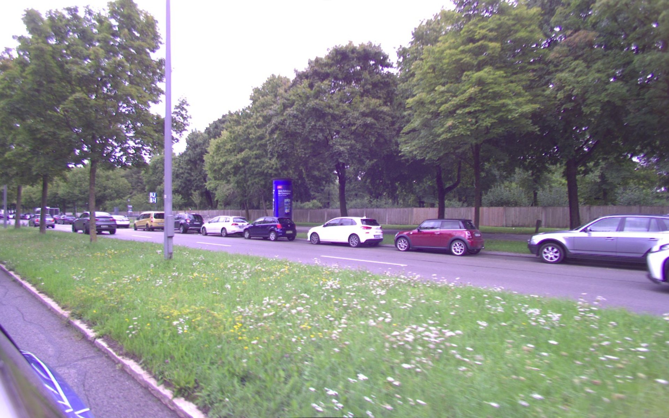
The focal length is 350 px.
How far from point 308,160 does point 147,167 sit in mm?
11525

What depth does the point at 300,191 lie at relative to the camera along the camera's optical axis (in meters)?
56.0

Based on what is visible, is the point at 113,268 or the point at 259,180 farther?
the point at 259,180

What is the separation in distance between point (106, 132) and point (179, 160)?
6468 centimetres

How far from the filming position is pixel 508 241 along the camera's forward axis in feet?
56.4

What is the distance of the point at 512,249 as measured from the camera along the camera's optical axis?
14.6 meters

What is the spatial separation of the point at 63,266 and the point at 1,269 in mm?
2398

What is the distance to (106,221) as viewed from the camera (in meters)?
23.7

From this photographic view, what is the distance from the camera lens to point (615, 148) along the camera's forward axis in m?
18.6

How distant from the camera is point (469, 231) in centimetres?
1334

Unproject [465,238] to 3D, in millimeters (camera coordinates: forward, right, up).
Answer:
(13101, 5144, -1136)

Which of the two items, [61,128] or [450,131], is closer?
[61,128]

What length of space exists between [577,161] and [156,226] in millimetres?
32617

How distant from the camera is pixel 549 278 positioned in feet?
26.7

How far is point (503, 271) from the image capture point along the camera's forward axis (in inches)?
366

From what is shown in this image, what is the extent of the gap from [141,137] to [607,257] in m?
15.0

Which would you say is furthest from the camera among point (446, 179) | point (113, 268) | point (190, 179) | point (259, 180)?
point (190, 179)

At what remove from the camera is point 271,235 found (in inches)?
805

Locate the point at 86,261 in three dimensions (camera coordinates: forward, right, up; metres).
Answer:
(8.71, -6.07, -1.31)

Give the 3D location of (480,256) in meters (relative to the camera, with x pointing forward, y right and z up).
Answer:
(13.76, 5.99, -1.87)

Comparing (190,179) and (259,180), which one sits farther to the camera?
(190,179)

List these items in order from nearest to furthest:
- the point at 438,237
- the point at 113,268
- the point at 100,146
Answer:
the point at 113,268, the point at 100,146, the point at 438,237

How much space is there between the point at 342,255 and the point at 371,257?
131 cm
